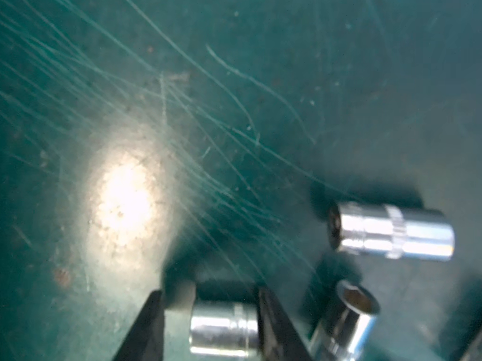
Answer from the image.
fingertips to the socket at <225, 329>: 0.009 meters.
